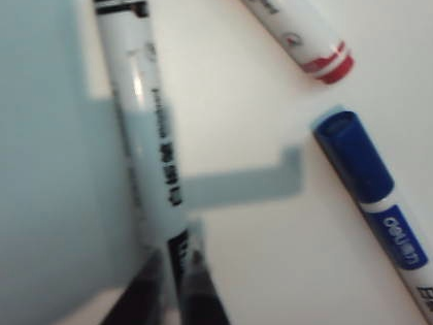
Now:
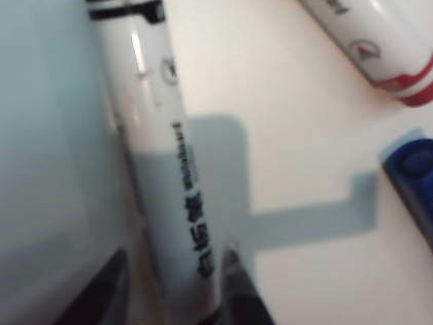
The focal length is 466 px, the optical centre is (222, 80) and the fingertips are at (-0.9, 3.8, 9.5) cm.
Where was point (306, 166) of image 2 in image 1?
[255, 132]
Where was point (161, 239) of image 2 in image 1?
[142, 174]
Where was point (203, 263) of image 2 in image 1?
[173, 195]
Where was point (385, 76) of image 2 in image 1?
[307, 60]
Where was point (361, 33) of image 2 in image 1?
[288, 27]
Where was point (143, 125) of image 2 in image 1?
[131, 88]
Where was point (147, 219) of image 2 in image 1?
[132, 160]
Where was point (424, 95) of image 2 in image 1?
[335, 73]
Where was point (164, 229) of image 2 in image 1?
[144, 167]
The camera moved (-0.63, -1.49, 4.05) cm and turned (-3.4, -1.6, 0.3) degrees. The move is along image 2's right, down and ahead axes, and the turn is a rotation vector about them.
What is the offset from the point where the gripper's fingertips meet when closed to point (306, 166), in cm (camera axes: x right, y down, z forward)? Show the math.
In image 1: (255, 132)
Lens distortion: small
With the camera's turn undone = (255, 132) rotated by (3.4, 1.6, -0.3) degrees = (268, 104)
Shift in y = 104 - 166 = -62 px
Pixels from centre = 104 - 80 = 24 px
Depth = (focal length * move down - pixels from centre * move ahead) / shift = (466 * (-1.49) - 24 * 4.05) / (-62) = (-694.34 - 97.2) / (-62) = -791.54 / (-62) = 12.8 cm
Right of the camera = (x - centre x) * depth / focal length = (306 - 222) * 12.8 / 466 = 2.3 cm
Down from the camera = (y - centre y) * depth / focal length = (166 - 80) * 12.8 / 466 = 2.4 cm
From the fingertips = (right, down, depth) - fingertips = (2.3, 2.4, 12.8) - (-0.9, 3.8, 9.5) = (3.2, -1.4, 3.3) cm
Between the fingers? no
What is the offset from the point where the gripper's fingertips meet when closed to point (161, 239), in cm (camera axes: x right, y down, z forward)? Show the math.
In image 1: (142, 174)
Lens distortion: small
With the camera's turn undone = (142, 174) rotated by (3.4, 1.6, -0.3) degrees = (156, 146)
Shift in y = 146 - 239 = -93 px
Pixels from centre = 146 - 80 = 66 px
Depth = (focal length * move down - pixels from centre * move ahead) / shift = (466 * (-1.49) - 66 * 4.05) / (-93) = (-694.34 - 267.3) / (-93) = -961.64 / (-93) = 10.3 cm
Right of the camera = (x - centre x) * depth / focal length = (161 - 222) * 10.3 / 466 = -1.3 cm
Down from the camera = (y - centre y) * depth / focal length = (239 - 80) * 10.3 / 466 = 3.5 cm
From the fingertips = (right, down, depth) - fingertips = (-1.3, 3.5, 10.3) - (-0.9, 3.8, 9.5) = (-0.4, -0.3, 0.8) cm
Between the fingers? maybe
